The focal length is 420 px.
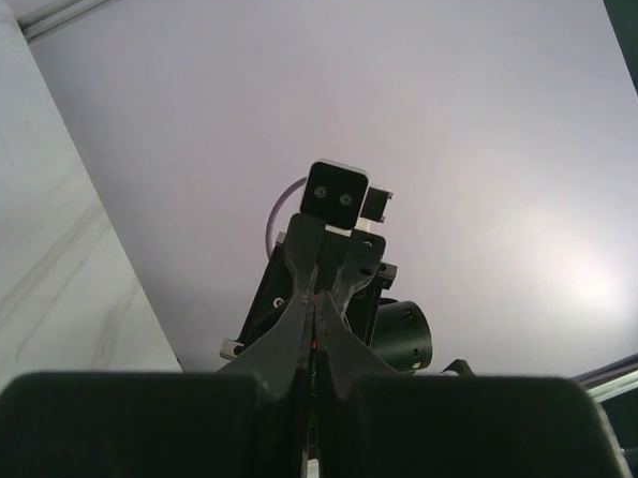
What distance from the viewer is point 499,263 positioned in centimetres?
75.5

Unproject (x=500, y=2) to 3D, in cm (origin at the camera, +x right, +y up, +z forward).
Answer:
(32.0, 41.7, 74.4)

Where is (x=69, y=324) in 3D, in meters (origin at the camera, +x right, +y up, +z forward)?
(-0.301, -0.103, 0.497)

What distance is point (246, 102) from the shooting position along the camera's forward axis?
2.458ft

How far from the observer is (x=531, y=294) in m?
0.756

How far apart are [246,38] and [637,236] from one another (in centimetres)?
78.5

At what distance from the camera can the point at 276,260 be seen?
0.253m

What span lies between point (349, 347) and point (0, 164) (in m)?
0.579

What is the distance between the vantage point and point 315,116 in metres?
0.750

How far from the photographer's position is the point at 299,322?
0.361ft

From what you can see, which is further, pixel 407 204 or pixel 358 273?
pixel 407 204

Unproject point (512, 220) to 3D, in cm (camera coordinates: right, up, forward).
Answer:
(34.6, 3.3, 75.3)

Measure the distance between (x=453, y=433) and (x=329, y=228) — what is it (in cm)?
26.5

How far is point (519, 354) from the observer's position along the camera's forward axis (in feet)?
2.486

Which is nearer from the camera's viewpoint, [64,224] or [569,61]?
[64,224]

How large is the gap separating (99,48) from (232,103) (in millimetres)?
262

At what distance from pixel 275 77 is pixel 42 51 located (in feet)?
1.394

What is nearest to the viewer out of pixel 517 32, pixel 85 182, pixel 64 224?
pixel 64 224

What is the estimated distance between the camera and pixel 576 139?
0.748 metres

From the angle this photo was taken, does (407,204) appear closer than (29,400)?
No

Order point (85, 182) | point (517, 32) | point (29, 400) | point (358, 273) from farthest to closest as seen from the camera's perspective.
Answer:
point (517, 32) > point (85, 182) > point (358, 273) > point (29, 400)

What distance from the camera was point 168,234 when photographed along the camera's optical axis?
75.3 cm

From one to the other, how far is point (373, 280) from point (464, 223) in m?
0.546
